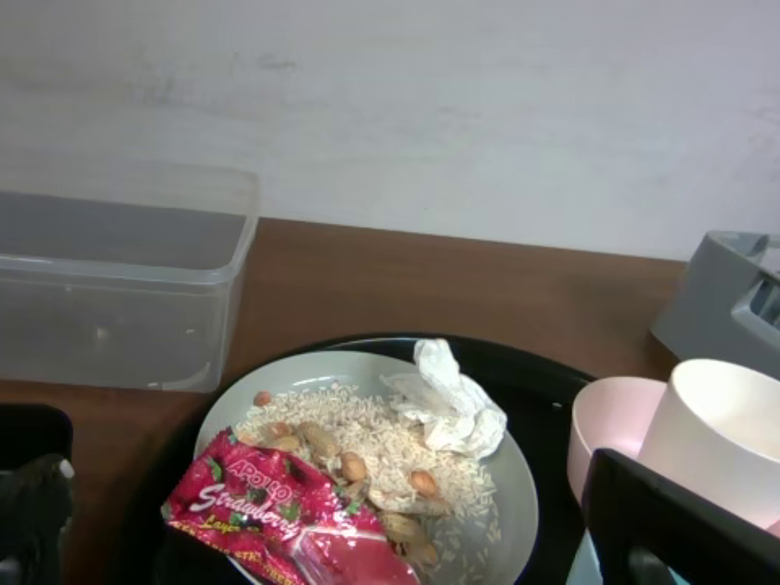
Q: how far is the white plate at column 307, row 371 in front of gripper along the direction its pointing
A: Something like 22.8 cm.
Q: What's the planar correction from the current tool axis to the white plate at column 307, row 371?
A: The gripper should go 1.7 cm to the left and 13.3 cm down.
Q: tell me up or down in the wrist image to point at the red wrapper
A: Down.
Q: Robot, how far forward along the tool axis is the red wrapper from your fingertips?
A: 10.5 cm in the pointing direction.
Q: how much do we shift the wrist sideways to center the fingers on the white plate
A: Maybe 1.7 cm to the left.
